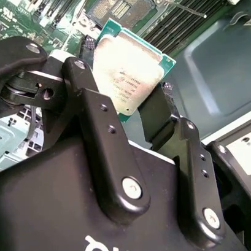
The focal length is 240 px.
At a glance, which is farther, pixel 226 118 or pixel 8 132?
pixel 8 132

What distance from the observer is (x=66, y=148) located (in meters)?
0.077

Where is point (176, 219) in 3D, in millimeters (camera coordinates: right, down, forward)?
(16, 30, 79)

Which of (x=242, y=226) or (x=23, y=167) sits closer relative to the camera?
(x=23, y=167)

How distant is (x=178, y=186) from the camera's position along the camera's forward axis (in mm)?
92

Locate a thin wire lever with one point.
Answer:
(188, 8)

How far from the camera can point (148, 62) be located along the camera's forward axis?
5.88 inches

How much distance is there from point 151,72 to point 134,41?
2.2cm

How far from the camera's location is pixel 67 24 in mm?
274

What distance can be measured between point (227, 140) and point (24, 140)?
0.257 metres

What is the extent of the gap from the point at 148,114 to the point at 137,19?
164 millimetres

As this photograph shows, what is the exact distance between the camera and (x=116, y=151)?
7.6 centimetres

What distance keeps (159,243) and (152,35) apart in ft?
0.857

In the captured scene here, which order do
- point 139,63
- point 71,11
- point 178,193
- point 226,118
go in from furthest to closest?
point 71,11 → point 226,118 → point 139,63 → point 178,193

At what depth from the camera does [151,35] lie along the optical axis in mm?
289

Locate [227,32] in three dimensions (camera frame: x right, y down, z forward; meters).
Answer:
(0.110, -0.100, 0.267)

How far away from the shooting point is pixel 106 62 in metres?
0.146

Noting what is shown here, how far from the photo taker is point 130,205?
0.207 ft

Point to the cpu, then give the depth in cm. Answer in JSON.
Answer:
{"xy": [129, 76], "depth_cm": 14.9}
